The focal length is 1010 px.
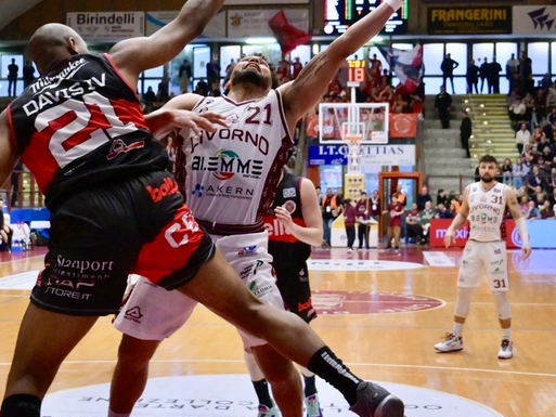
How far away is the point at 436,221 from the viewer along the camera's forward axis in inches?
1061

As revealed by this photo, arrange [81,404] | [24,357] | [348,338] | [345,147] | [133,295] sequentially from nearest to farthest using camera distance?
[24,357], [133,295], [81,404], [348,338], [345,147]

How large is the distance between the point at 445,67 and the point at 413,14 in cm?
235

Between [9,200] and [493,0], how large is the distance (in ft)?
65.7

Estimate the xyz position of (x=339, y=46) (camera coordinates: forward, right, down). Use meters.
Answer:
(4.38, 0.27, -0.71)

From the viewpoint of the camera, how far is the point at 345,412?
7.03 metres

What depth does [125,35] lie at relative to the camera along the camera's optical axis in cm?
3857

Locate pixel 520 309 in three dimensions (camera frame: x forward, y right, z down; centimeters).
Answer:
(1351, 321, 132)

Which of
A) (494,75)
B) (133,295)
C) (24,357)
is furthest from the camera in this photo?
(494,75)

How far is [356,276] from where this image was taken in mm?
17904

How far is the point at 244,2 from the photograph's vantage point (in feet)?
124

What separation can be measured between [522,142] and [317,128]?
792cm

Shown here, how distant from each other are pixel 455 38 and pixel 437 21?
1.10 m

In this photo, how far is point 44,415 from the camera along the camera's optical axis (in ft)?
22.4

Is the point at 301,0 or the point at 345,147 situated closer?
the point at 345,147

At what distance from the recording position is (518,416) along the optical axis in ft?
22.6

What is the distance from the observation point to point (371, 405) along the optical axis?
3.83 meters

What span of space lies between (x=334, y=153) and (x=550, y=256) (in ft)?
32.0

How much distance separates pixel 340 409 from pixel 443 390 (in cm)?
110

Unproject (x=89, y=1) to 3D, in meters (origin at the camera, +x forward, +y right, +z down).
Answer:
(38.74, -7.28, -7.99)

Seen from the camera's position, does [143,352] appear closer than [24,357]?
No

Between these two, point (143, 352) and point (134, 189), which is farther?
point (143, 352)

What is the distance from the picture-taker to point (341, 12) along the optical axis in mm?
34033
